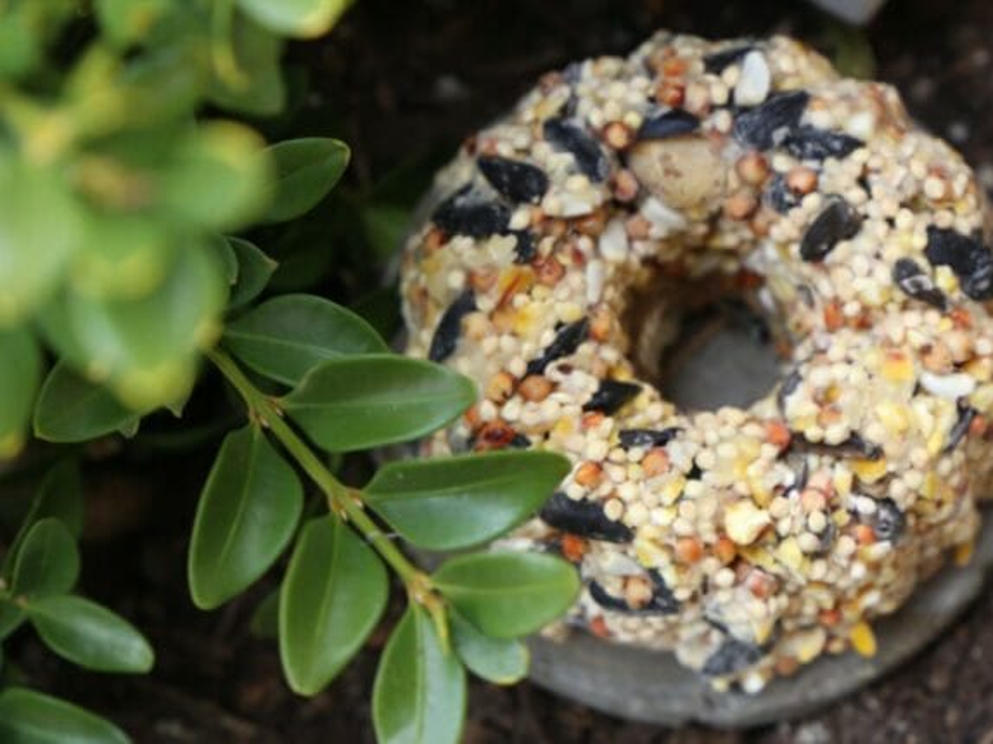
is the green leaf located at (462,495) closer than 20 centimetres to the camera
A. Yes
B. No
B. No
is the black sunflower seed located at (583,519) closer than 30 centimetres to the camera
A. Yes
B. No
B. No
is the leaf stem located at (322,476) closer than 20 centimetres to the camera
A. No
B. Yes
A. No
is the birdseed wreath closer than 30 centimetres to the camera
A. No
B. Yes
A. No
